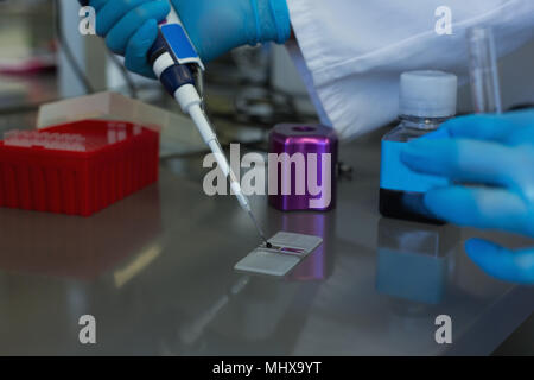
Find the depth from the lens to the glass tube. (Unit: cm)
68.5 cm.
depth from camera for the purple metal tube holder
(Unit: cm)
80.9 cm.
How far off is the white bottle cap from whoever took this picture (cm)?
74.5 cm.
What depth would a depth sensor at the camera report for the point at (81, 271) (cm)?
68.7 cm.
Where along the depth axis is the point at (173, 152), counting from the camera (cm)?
101.8 cm.
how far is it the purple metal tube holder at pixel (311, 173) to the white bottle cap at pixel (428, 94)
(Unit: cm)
12.6 cm.
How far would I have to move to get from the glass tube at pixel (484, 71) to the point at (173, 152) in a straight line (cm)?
42.3 cm.
